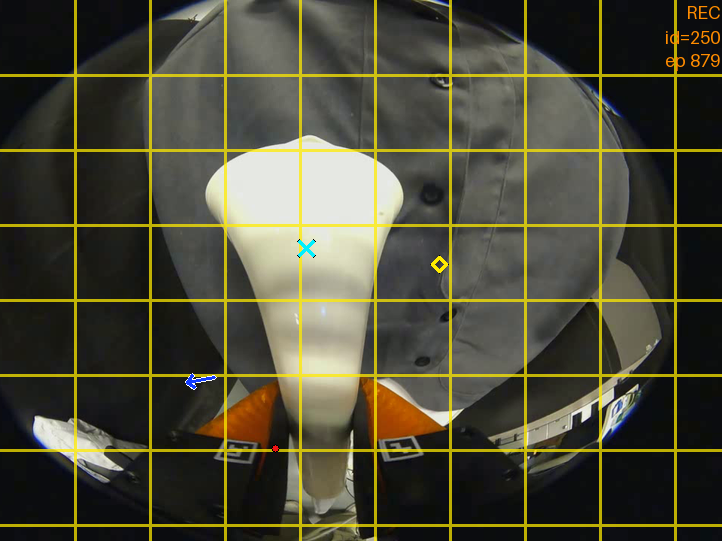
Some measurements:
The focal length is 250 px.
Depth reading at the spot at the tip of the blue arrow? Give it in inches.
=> 29.7 inches
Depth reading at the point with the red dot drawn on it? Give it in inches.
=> 2.4 inches
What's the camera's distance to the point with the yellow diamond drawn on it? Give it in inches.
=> 6.9 inches
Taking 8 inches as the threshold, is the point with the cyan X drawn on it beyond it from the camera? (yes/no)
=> No
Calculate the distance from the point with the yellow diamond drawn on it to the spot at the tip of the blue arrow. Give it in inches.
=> 44.0 inches
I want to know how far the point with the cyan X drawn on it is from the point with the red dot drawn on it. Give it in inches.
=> 3.6 inches
